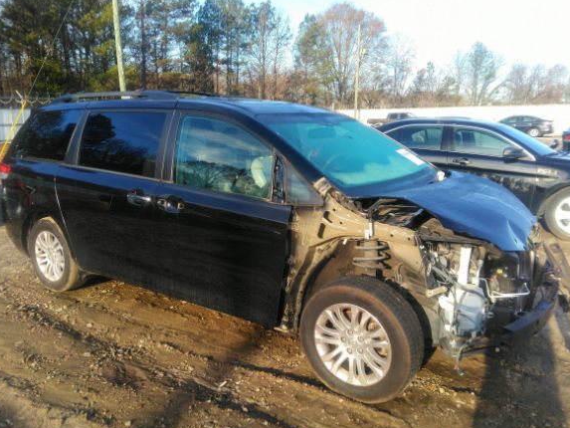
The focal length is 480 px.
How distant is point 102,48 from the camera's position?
37089mm

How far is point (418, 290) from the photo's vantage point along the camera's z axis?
2.98 m

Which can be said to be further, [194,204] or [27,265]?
[27,265]

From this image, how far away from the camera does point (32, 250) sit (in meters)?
4.85

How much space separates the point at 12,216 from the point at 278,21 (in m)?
57.2

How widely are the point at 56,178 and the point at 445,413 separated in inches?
148

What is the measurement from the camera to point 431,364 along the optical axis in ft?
11.6

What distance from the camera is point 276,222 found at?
3173mm

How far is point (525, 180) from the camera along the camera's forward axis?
7.03 metres

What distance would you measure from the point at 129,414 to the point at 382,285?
5.58 ft

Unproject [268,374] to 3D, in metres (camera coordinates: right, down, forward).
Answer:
(-0.12, 1.12, 3.33)

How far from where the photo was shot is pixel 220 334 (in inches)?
155

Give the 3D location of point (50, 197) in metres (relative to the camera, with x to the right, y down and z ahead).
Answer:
(-2.21, -0.15, 4.49)

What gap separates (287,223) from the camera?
315 centimetres

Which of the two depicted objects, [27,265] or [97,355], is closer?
[97,355]

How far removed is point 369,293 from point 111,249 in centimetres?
235

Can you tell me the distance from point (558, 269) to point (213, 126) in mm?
2807

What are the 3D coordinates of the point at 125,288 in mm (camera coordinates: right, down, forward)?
(-1653, 770, 4966)

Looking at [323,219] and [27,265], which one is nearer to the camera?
[323,219]

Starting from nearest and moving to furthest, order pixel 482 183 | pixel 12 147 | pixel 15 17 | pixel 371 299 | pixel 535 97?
1. pixel 371 299
2. pixel 482 183
3. pixel 12 147
4. pixel 15 17
5. pixel 535 97

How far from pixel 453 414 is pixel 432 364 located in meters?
0.60

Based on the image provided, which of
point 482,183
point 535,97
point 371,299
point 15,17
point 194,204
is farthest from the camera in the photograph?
point 535,97

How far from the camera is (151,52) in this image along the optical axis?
42.8 m
